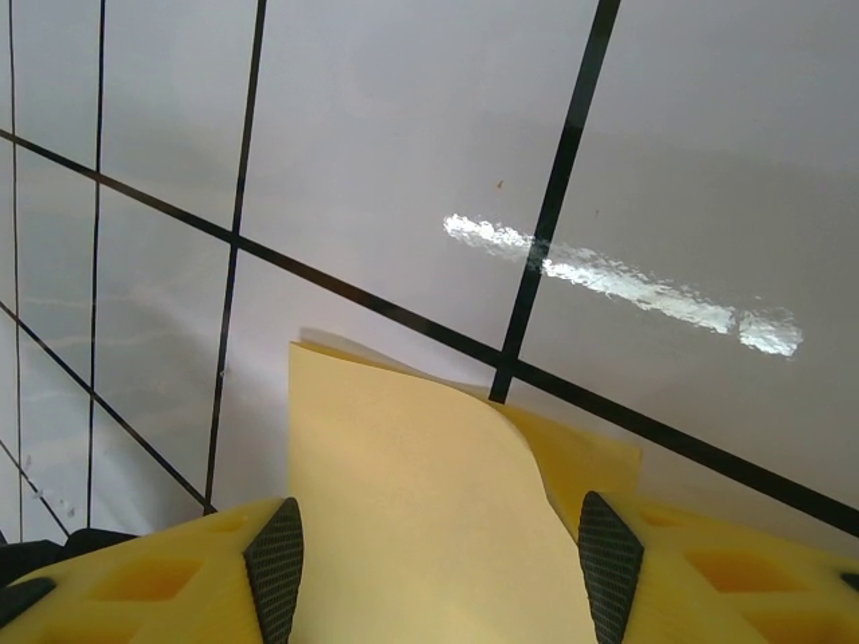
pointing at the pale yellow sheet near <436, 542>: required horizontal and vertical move left: 0 cm, then down: 3 cm
